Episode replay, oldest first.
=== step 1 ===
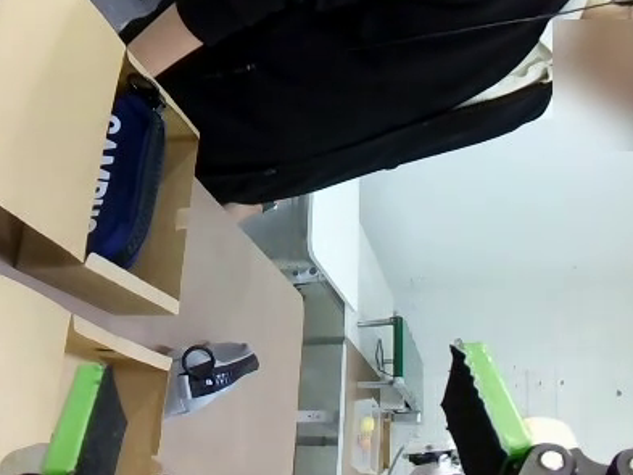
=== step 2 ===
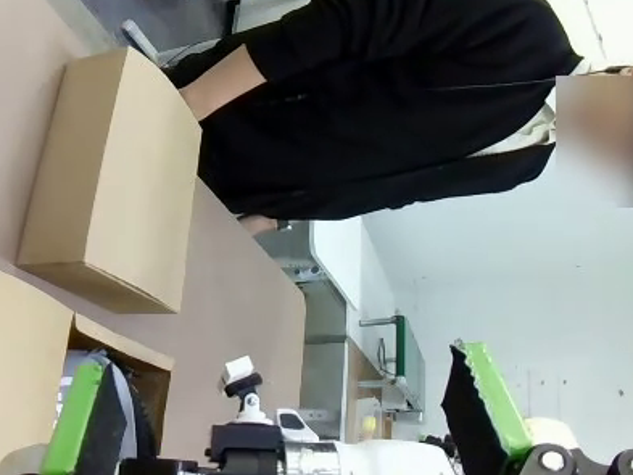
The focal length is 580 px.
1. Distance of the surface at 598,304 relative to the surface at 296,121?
328.3 centimetres
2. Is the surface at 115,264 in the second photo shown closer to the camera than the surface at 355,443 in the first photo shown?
yes
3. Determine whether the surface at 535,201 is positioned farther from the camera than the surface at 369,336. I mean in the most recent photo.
yes
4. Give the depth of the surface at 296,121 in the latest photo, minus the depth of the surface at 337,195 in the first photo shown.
-87.6 centimetres
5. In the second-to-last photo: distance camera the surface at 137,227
60.5 centimetres
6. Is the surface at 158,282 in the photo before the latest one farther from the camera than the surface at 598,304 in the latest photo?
no
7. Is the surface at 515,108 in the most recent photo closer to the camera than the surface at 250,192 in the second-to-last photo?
yes
